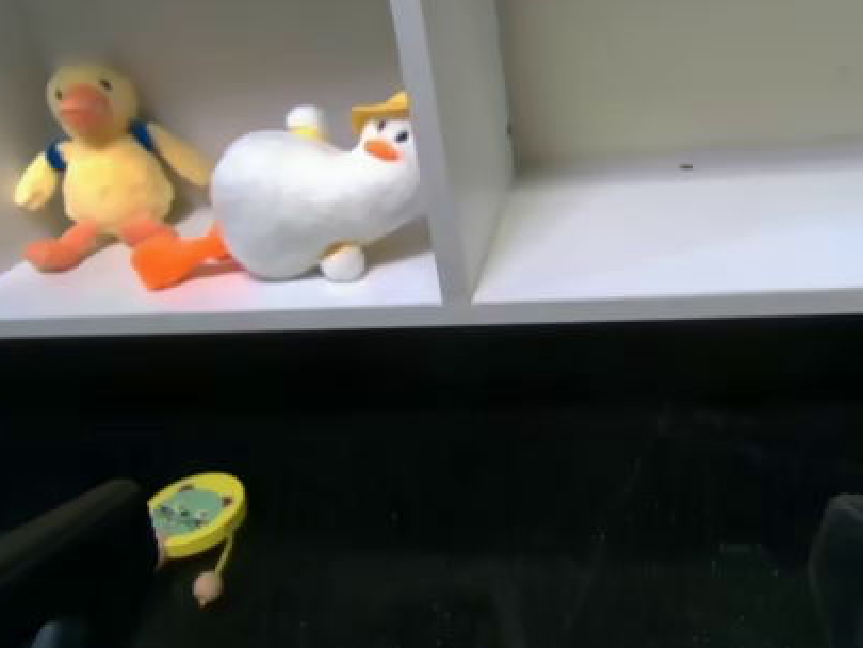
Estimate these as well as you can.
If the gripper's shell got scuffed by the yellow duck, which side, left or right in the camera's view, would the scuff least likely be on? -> right
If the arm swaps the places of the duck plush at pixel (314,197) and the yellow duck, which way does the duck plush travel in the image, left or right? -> left
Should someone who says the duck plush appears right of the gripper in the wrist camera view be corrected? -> yes
